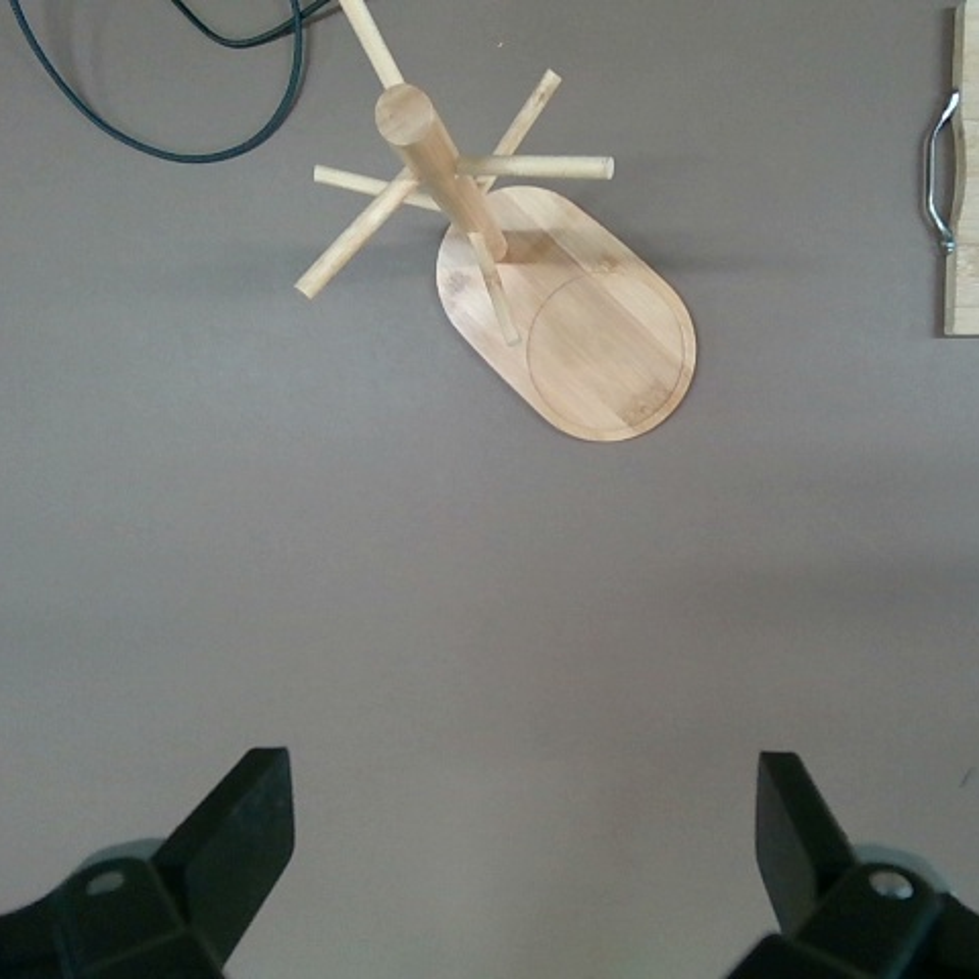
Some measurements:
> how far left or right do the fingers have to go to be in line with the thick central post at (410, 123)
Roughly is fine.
Left by 2 in.
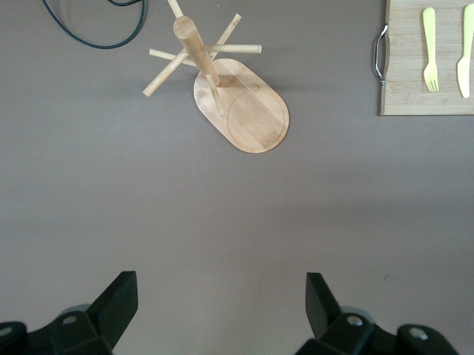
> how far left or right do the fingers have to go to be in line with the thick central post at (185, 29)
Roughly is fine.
Left by 2 in.
